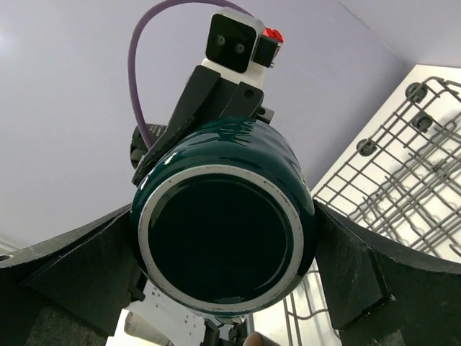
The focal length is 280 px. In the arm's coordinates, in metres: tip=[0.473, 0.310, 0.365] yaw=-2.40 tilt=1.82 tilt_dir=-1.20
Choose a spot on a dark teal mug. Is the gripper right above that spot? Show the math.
Dark teal mug: pixel (225, 226)
Spot straight below the gripper: right of the picture
Gap right in the picture: about 0.008 m, after correcting for the viewing angle (in raw pixels, the point is left of the landing spot)
Gap up in the picture: about -0.032 m
Picture right, in the arm's axes = (cos(yaw), sin(yaw)) = (cos(-2.40), sin(-2.40)) = (-0.737, -0.675)
Picture up, in the arm's axes = (-sin(yaw), cos(yaw)) = (0.675, -0.737)
Move = gap right * picture right + gap up * picture up = 0.008 * (-0.737, -0.675) + (-0.032) * (0.675, -0.737) = (-0.027, 0.018) m
Goal = tip + move = (0.473, 0.310) + (-0.027, 0.018) = (0.446, 0.328) m
Distance to move = sqrt((-0.027)^2 + 0.018^2) = 0.032 m
Lined up (within 0.02 m)? 0.032 >= 0.02, so no
